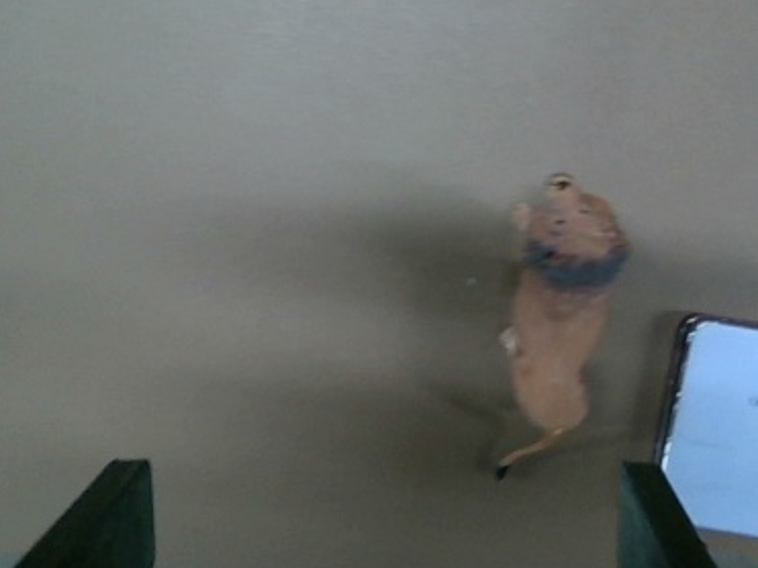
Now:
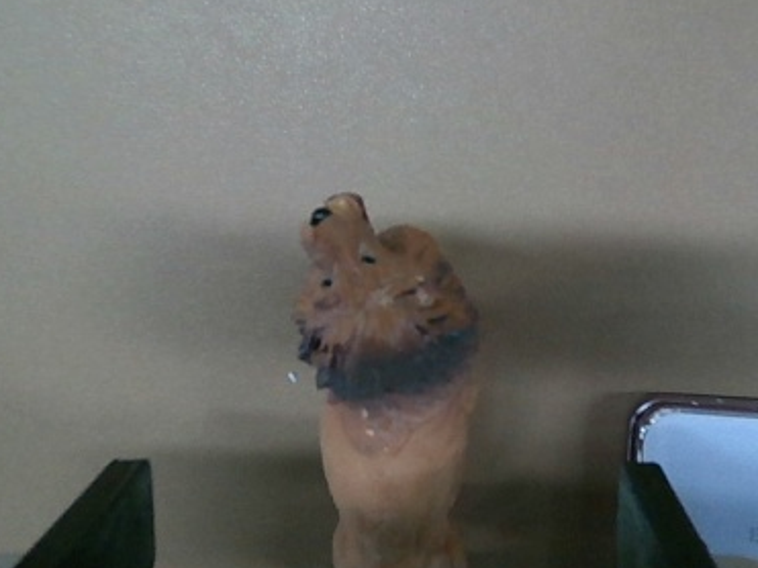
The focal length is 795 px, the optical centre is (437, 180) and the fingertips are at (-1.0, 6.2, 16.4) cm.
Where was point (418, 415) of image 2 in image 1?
[593, 299]
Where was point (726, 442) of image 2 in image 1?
[740, 344]
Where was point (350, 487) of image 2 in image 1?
[537, 339]
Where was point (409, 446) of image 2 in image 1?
[579, 317]
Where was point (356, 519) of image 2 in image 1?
[539, 358]
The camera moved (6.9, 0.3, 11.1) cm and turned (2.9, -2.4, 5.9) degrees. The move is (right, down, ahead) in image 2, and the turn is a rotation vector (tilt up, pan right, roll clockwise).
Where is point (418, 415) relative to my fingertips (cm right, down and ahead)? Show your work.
Same point in image 1: (593, 299)
Lens distortion: small
Without the rotation = (593, 299) rotated by (-2.9, 2.4, -5.9) degrees = (643, 323)
Shift in x = 643 - 418 = 225 px
Pixels from centre = 643 - 437 = 206 px
Depth = (focal length · move right - pixels from centre · move ahead) / shift = (795 · 6.9 - 206 · 11.1) / 225 = (5485.5 - 2286.6) / 225 = 3198.9 / 225 = 14.2 cm
Right of the camera = (x - centre x) · depth / focal length = (418 - 437) · 14.2 / 795 = -0.3 cm
Down from the camera = (y - centre y) · depth / focal length = (415 - 180) · 14.2 / 795 = 4.2 cm
Offset = (right, down, depth) - fingertips = (-0.3, 4.2, 14.2) - (-1.0, 6.2, 16.4) = (0.7, -2.0, -2.2) cm
Between the fingers? no
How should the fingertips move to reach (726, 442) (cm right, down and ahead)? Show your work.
Same point in image 1: (740, 344)
Lens distortion: small
Without the rotation = (740, 344) rotated by (-2.9, 2.4, -5.9) degrees = (800, 355)
Shift in y = 355 - 442 = -87 px
Pixels from centre = 355 - 180 = 175 px
Depth = (focal length · move down - pixels from centre · move ahead) / shift = (795 · 0.3 - 175 · 11.1) / (-87) = (238.5 - 1942.5) / (-87) = -1704 / (-87) = 19.6 cm
Right of the camera = (x - centre x) · depth / focal length = (726 - 437) · 19.6 / 795 = 7.1 cm
Down from the camera = (y - centre y) · depth / focal length = (442 - 180) · 19.6 / 795 = 6.5 cm
Offset = (right, down, depth) - fingertips = (7.1, 6.5, 19.6) - (-1.0, 6.2, 16.4) = (8.1, 0.3, 3.2) cm
Between the fingers? no
